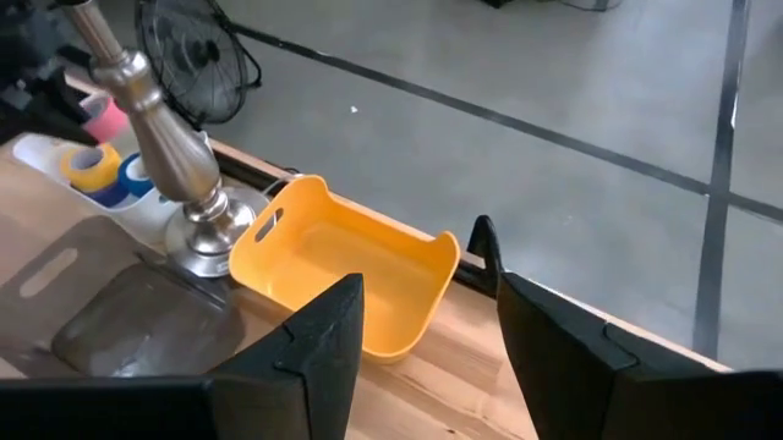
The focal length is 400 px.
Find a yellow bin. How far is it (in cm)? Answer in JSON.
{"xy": [327, 242], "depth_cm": 47.7}
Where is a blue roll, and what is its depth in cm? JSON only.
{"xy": [135, 179], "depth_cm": 47.0}
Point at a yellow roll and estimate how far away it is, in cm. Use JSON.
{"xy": [88, 164], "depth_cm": 48.8}
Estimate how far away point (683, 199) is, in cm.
165.1
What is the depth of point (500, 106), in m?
1.98
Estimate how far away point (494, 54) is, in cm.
224.4
